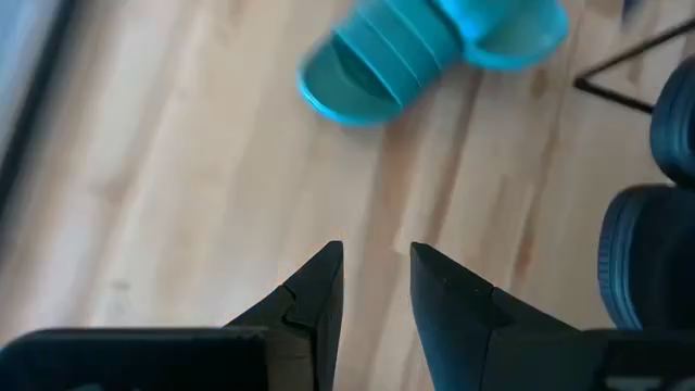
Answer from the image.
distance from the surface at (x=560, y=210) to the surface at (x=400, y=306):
8.2 inches
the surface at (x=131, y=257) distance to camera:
13.4 inches
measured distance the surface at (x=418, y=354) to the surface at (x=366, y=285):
3.6 inches
